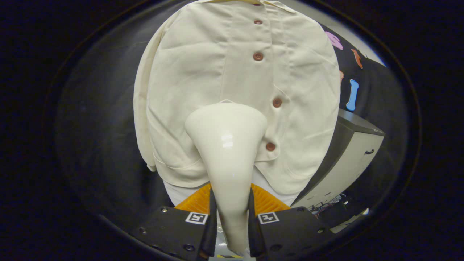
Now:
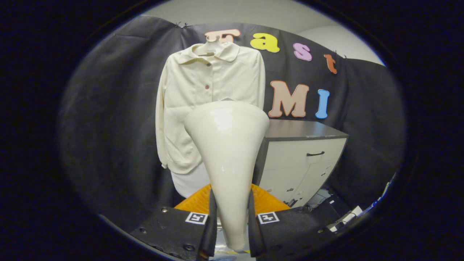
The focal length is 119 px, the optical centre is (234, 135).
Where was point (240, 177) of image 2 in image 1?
moved
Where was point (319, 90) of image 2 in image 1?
[351, 80]
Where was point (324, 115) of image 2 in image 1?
[353, 107]
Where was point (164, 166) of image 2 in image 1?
[150, 168]
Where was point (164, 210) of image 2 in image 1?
on the gripper
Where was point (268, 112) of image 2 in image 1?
hidden
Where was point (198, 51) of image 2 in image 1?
out of view
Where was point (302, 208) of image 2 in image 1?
on the gripper
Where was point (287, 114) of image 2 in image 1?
hidden
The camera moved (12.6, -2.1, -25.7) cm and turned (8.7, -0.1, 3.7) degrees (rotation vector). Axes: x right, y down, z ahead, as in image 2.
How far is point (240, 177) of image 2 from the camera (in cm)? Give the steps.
In image 1: it moved, so can't triangulate
Estimated depth ≈ 10.8 cm
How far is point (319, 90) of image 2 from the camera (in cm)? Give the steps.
In image 1: (351, 80)
Lens distortion: too large to triangulate
Estimated depth ≈ 77.1 cm
